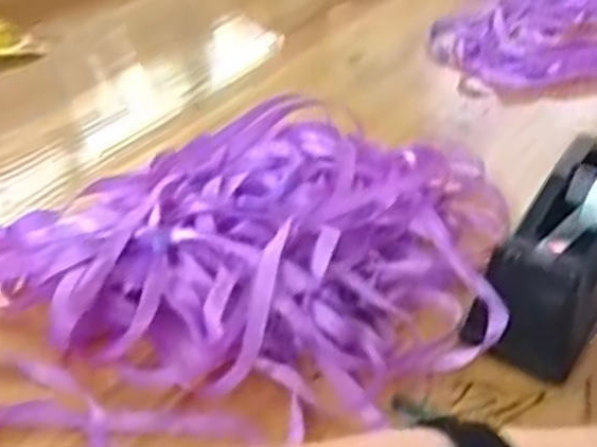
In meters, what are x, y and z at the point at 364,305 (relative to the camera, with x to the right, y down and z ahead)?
(0.036, 0.045, 0.448)

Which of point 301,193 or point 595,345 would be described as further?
point 301,193

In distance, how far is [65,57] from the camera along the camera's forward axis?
2.379 ft

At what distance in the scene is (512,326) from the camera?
40.4 centimetres

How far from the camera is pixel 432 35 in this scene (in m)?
0.802

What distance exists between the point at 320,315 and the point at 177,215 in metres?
0.095

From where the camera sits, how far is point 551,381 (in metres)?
0.420

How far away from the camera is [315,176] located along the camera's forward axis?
1.647 ft

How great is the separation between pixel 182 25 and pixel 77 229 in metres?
0.460

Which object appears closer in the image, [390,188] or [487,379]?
[487,379]

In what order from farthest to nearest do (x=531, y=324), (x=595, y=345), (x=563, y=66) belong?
(x=563, y=66) > (x=595, y=345) > (x=531, y=324)

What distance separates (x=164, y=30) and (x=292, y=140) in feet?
1.258

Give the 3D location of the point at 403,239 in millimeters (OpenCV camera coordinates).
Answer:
(64, 10, 504)

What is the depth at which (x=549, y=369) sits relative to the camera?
16.20 inches

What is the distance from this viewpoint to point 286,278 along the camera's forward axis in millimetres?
434

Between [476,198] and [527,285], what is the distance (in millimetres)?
163

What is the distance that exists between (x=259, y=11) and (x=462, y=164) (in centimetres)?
46.1

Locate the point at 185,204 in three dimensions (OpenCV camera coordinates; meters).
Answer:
(-0.062, -0.010, 0.453)

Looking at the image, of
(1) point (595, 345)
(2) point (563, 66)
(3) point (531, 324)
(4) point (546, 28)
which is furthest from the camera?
(4) point (546, 28)

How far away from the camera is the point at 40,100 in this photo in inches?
28.14

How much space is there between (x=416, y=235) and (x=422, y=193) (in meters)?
0.038

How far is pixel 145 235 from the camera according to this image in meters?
0.429

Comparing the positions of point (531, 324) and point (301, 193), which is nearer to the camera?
point (531, 324)
